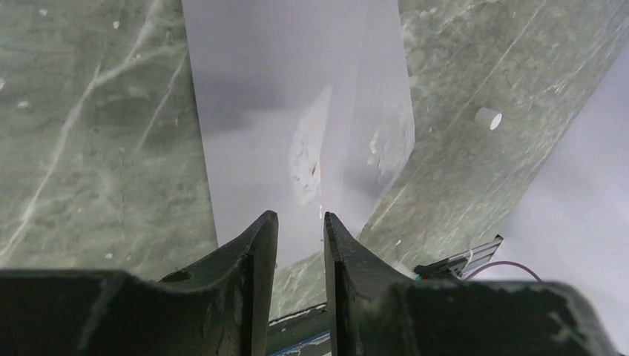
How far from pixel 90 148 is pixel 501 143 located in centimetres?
47.8

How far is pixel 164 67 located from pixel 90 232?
0.321ft

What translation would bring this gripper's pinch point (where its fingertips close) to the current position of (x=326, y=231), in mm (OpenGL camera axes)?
(11, -2, 29)

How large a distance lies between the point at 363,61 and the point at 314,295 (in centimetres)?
25.2

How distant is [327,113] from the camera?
0.742ft

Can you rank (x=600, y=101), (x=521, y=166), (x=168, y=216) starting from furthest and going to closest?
(x=600, y=101) → (x=521, y=166) → (x=168, y=216)

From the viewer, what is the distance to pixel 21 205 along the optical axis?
0.477 ft

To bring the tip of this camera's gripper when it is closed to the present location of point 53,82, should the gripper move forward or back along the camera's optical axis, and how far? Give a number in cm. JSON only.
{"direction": "back", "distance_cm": 2.0}

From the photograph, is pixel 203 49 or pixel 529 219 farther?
pixel 529 219

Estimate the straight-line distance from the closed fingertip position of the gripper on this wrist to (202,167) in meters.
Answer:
0.077

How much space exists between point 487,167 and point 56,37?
1.610 ft

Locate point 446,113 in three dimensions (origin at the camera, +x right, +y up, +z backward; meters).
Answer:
(0.134, 0.067, -0.321)

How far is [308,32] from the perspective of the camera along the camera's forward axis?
0.608 feet

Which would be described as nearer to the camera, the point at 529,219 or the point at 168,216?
the point at 168,216

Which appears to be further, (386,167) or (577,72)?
(577,72)

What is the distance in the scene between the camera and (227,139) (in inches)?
7.48

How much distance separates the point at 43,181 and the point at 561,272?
2.846 ft

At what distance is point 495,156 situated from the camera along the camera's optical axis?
458mm

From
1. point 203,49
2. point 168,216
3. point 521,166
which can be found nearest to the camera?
point 203,49

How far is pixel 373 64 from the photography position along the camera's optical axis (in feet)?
0.747

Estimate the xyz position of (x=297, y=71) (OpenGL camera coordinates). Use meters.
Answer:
(-0.010, 0.066, -0.195)

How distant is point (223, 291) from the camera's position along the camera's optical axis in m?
0.064

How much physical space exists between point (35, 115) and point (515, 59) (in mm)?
416

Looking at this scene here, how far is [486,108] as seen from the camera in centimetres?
36.0

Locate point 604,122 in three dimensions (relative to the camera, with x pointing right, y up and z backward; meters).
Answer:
(0.569, 0.112, -0.621)

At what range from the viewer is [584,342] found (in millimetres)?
30

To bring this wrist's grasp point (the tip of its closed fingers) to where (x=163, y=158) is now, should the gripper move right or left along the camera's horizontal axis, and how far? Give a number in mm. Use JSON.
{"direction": "left", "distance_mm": 75}
